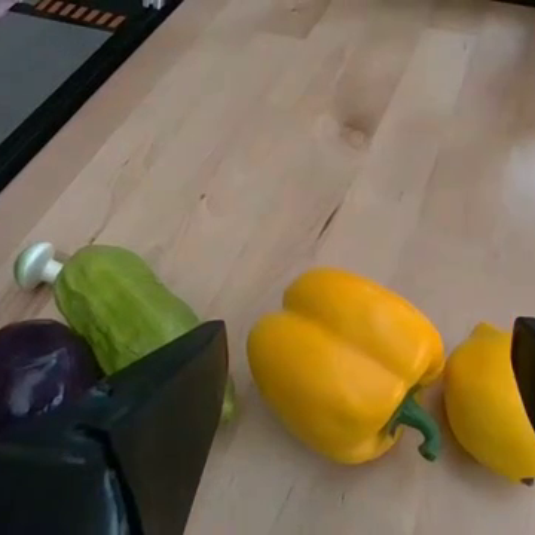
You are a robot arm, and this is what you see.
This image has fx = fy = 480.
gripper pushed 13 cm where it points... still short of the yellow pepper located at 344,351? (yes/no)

No

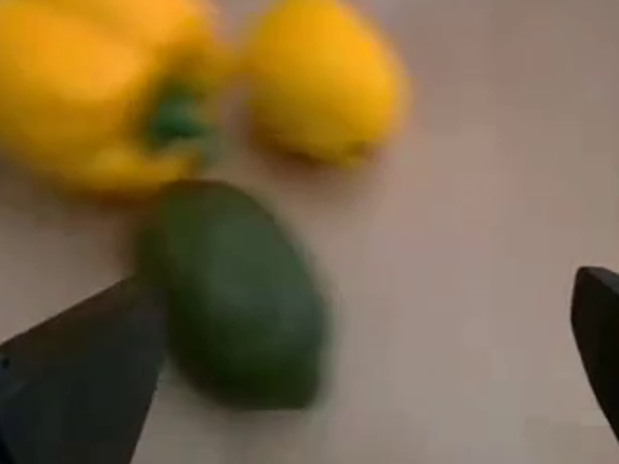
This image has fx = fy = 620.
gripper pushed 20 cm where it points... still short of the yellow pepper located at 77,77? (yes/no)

No

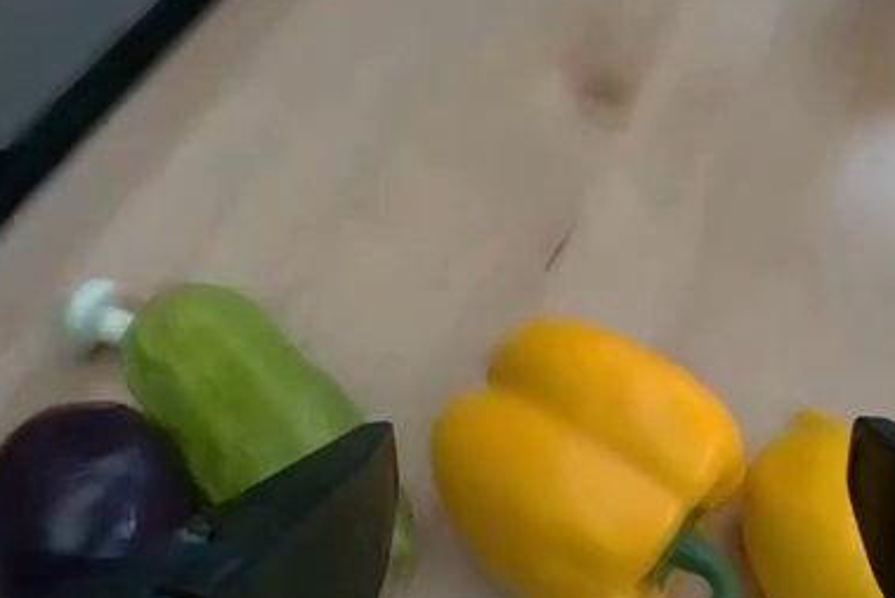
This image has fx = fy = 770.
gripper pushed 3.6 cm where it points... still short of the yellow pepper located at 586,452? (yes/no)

Yes

